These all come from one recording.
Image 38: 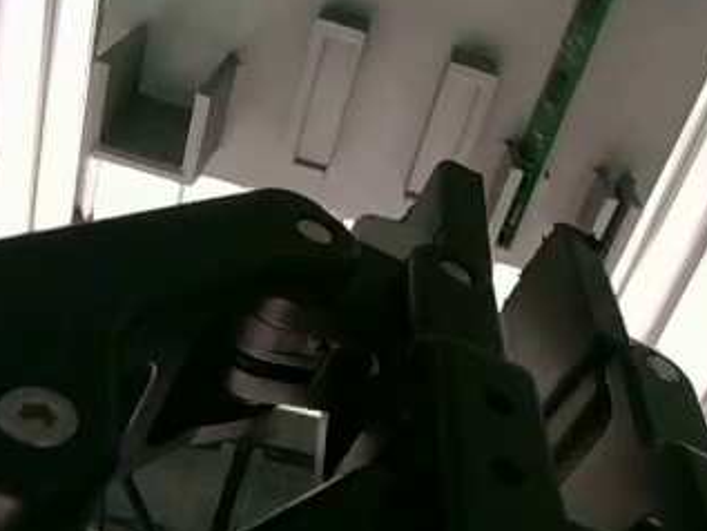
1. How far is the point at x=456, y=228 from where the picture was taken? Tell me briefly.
132 mm or so.
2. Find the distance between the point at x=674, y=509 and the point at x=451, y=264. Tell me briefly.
roughly 45 mm
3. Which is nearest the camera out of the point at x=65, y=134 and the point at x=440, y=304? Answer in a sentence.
That's the point at x=440, y=304.
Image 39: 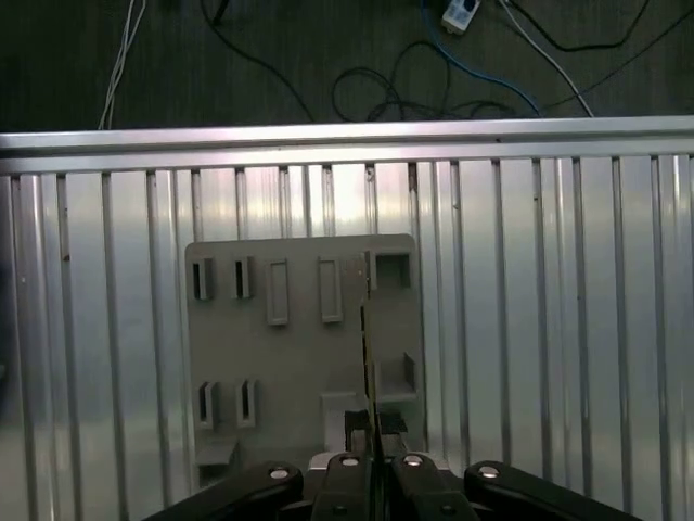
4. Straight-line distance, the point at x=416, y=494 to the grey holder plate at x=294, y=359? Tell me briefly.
Somewhere around 301 mm.
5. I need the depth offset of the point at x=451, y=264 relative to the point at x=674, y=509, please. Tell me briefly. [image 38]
Just about 29 mm.
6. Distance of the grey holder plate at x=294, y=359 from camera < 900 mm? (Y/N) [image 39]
Y
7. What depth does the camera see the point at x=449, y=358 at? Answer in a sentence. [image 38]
I'd say 95 mm.
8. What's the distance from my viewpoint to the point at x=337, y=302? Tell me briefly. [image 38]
111 mm, roughly.
